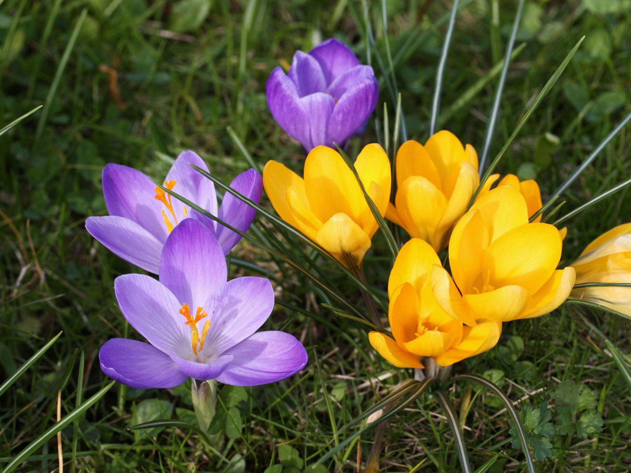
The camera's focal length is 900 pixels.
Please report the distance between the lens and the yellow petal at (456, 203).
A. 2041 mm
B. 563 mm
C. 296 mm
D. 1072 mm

C.

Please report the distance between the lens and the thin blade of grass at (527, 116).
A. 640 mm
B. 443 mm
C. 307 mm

C.

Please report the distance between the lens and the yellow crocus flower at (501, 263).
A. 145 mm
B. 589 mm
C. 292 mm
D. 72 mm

C.

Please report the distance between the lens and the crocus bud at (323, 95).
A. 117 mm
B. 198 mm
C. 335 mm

C.

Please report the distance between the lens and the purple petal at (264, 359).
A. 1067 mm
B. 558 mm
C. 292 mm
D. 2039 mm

C.

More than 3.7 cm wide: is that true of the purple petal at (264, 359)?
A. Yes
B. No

B.

